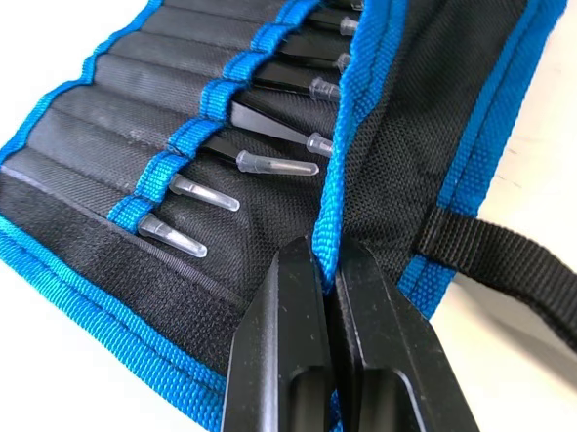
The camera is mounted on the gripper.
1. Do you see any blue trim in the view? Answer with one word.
Yes
2. Judging from the image, how far is point [252, 60] from the black strap @ [515, 268] (centimeters)? No need to be exact.
10 cm
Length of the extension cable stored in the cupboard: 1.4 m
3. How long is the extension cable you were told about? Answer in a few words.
1.4 m
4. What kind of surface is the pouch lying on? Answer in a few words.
A plain, pale surface
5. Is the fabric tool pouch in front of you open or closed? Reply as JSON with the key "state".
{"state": "open"}
